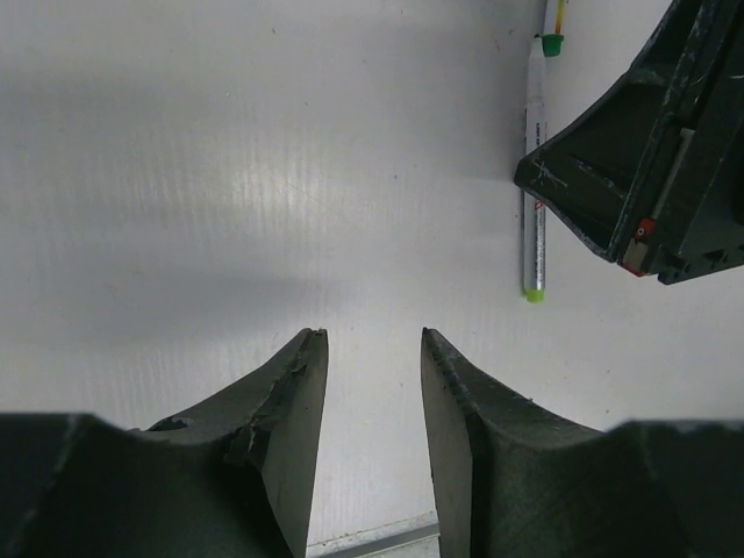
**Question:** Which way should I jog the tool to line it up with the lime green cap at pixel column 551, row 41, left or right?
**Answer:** right

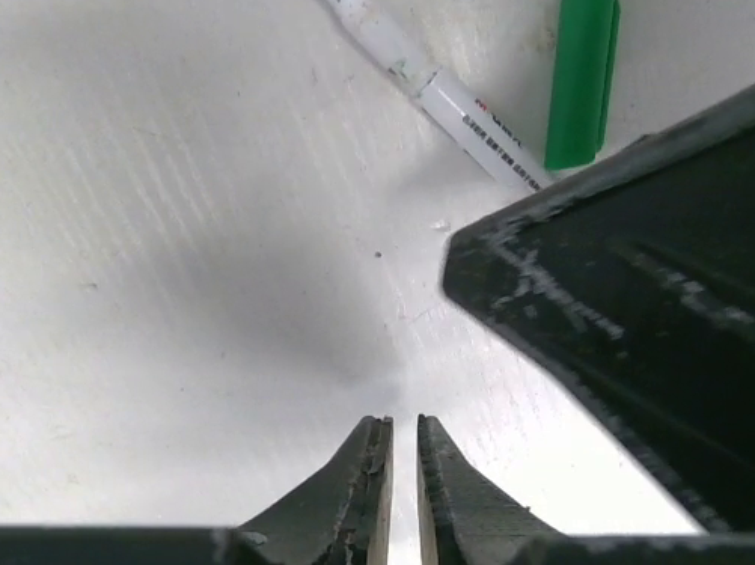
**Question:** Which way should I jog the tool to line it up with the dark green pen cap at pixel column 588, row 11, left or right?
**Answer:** right

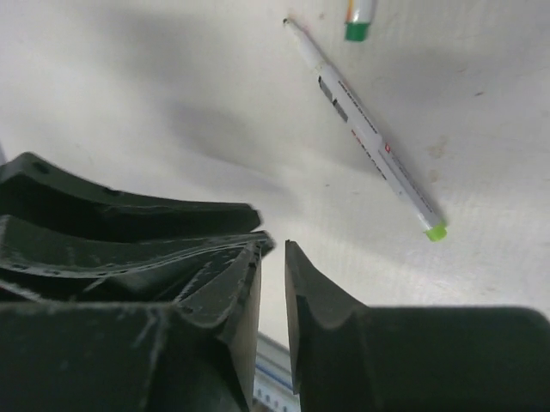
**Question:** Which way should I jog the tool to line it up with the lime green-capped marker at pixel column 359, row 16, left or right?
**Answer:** right

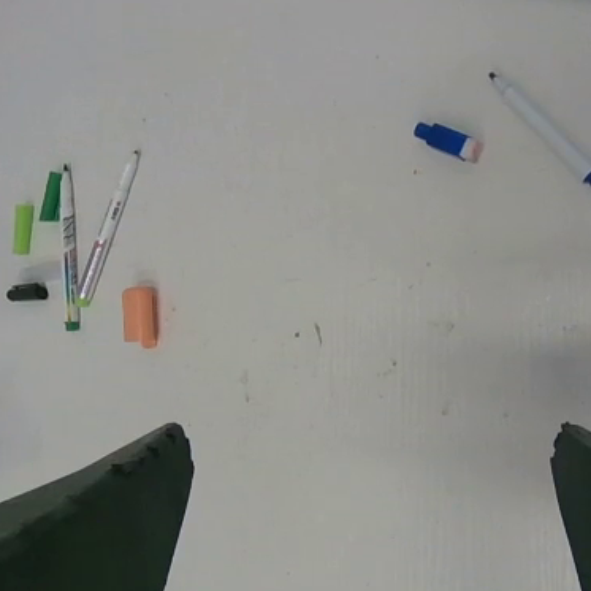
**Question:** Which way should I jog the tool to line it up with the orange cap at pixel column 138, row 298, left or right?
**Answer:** left

